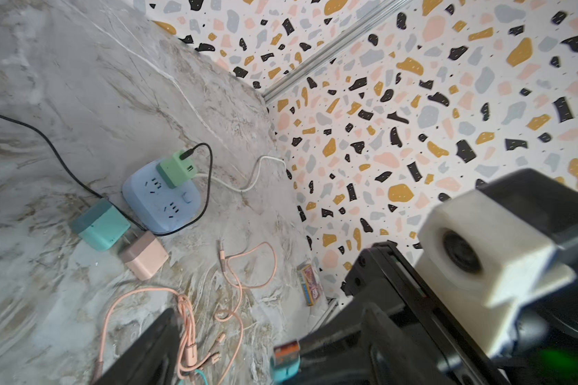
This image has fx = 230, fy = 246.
With columns numbered from the left edge, is the column shift that would bring the green adapter at (177, 171) to the centre negative or positive?
=> positive
I want a half-size crop that includes the teal adapter at (101, 225). Which half do I discard, left or right?
=> right
